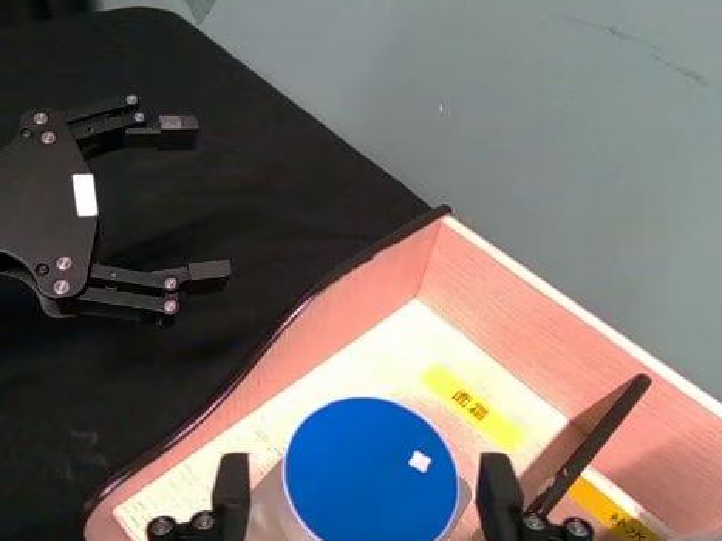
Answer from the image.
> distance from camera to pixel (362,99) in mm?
The z-distance from the camera to pixel (362,99) is 534 mm.
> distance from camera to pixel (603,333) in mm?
The z-distance from the camera to pixel (603,333) is 244 mm.
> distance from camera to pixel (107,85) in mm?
The z-distance from the camera to pixel (107,85) is 565 mm.
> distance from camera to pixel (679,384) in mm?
The z-distance from the camera to pixel (679,384) is 231 mm.
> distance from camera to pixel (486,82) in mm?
The z-distance from the camera to pixel (486,82) is 434 mm.
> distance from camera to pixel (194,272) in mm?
The z-distance from the camera to pixel (194,272) is 256 mm.
